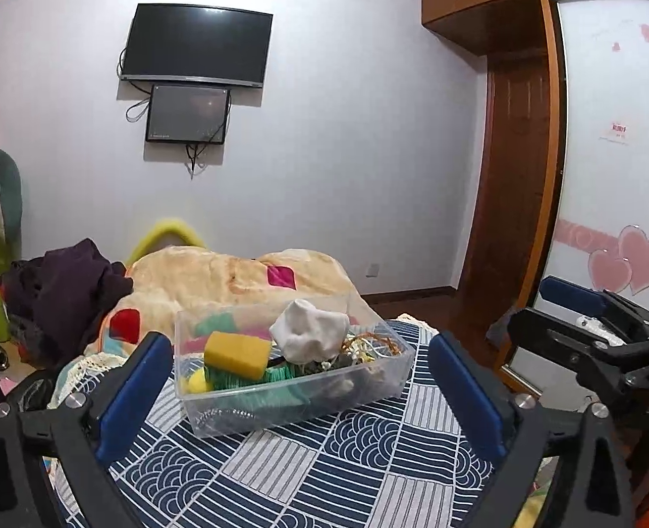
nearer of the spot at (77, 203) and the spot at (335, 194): spot at (77, 203)
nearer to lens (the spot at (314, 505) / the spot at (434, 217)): spot at (314, 505)
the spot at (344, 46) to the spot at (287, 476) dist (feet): 6.4
